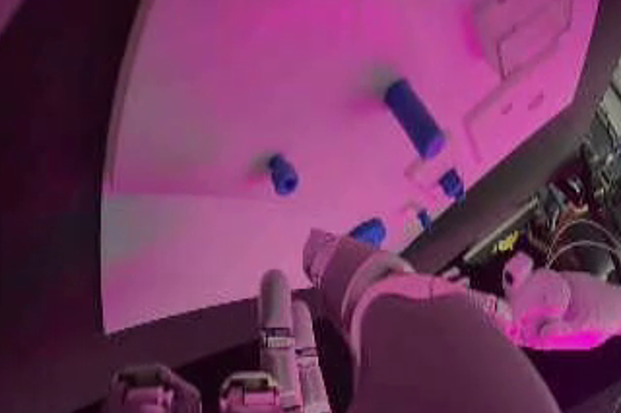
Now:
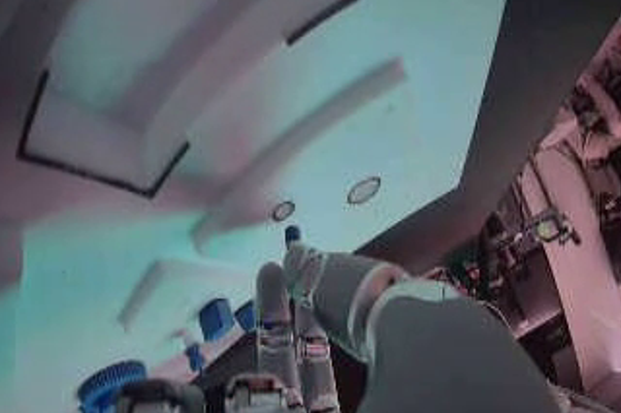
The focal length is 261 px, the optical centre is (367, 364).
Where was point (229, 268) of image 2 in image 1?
[466, 148]
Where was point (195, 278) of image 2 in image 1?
[452, 150]
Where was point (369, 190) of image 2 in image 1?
[534, 106]
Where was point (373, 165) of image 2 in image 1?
[540, 91]
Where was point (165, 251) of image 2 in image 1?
[456, 123]
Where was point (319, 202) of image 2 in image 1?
[516, 110]
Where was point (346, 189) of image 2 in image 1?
[527, 103]
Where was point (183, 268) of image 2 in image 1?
[453, 139]
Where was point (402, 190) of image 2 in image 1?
[545, 108]
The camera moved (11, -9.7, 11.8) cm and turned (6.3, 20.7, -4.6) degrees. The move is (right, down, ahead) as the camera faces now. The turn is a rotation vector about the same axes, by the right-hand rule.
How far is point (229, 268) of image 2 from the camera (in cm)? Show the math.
In image 1: (466, 148)
Lens distortion: too large to triangulate
Estimated depth ≈ 14.4 cm
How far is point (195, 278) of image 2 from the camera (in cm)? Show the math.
In image 1: (452, 150)
Lens distortion: too large to triangulate
Estimated depth ≈ 12.8 cm
